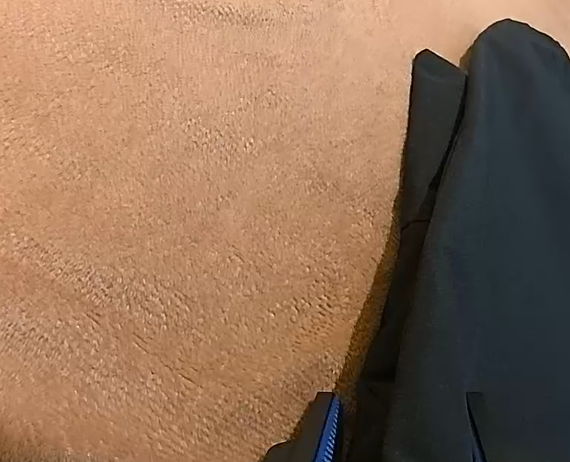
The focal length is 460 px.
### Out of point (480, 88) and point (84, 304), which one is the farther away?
point (480, 88)

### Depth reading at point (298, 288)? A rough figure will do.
13 centimeters

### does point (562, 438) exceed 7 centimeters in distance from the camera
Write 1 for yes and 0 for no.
1

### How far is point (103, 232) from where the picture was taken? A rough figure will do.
10 centimeters

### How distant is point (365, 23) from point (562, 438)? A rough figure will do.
20 centimeters

